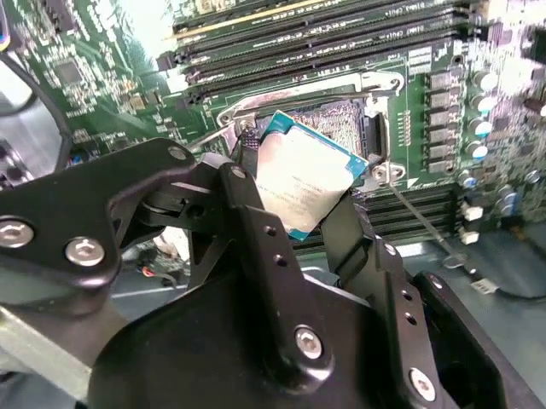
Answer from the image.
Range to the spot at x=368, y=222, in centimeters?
13.4
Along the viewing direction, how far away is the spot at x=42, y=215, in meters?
0.063
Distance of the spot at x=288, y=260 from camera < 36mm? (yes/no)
No.
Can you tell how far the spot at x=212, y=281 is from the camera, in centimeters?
7.4
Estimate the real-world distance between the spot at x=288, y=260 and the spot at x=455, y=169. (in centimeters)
17.2
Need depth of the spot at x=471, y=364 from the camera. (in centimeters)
8.8
